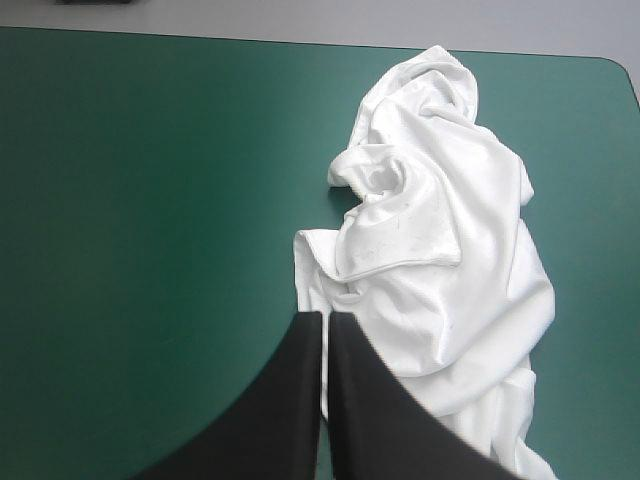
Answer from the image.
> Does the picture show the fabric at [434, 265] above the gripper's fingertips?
yes
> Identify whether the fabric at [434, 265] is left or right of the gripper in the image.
right
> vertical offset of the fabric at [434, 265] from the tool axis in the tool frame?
down: 11.8cm
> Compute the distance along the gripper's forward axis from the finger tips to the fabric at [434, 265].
28.4cm
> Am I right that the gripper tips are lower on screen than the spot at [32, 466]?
no
